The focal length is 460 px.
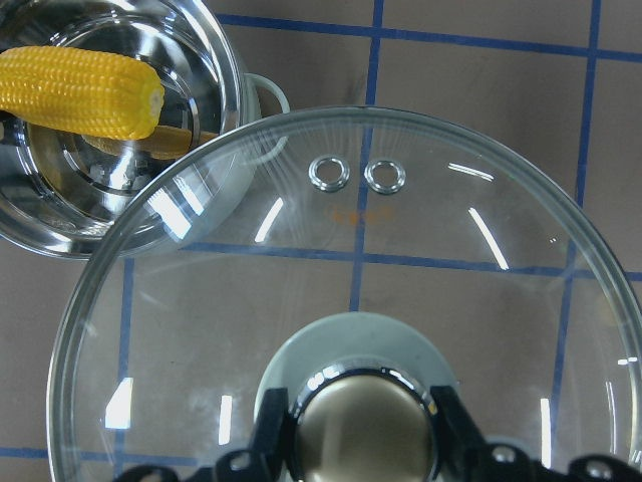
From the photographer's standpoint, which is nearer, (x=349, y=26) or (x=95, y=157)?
(x=95, y=157)

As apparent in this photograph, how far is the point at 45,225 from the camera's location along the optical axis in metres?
0.370

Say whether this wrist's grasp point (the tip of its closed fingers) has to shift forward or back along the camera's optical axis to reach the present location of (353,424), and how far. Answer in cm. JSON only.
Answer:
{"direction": "back", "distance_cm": 2.5}

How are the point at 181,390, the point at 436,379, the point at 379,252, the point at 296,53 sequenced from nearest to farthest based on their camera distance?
the point at 436,379
the point at 181,390
the point at 379,252
the point at 296,53

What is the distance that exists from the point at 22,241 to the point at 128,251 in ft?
0.677

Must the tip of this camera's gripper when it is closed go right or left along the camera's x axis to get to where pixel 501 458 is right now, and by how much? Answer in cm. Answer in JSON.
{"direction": "right", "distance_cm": 3.0}

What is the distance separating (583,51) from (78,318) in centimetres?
53.8

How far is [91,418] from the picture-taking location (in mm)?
197

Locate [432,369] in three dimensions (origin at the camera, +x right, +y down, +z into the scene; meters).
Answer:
(0.036, 0.045, 0.158)

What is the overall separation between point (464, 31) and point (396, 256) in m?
0.251

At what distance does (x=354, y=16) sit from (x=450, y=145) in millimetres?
326

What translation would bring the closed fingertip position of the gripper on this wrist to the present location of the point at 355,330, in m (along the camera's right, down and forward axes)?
(-0.001, -0.027, 0.008)

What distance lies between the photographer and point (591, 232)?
0.203 m

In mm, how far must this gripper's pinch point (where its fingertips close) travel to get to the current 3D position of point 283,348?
34

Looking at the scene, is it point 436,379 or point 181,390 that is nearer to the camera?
point 436,379

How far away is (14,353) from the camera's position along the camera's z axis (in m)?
0.489

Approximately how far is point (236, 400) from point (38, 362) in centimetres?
35.0

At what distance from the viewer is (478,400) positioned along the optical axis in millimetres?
485

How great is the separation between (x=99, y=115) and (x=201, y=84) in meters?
0.122

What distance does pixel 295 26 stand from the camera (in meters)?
0.481

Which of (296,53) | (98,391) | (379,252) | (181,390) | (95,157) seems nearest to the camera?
(98,391)

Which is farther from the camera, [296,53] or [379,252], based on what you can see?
[296,53]

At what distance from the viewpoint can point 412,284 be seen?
1.556 feet

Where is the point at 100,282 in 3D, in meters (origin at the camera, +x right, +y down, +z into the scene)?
(-0.100, 0.020, 0.204)

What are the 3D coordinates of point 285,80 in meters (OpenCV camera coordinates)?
(-0.044, -0.164, 0.484)

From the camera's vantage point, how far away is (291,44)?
0.482 metres

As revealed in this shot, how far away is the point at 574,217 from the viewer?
0.675 feet
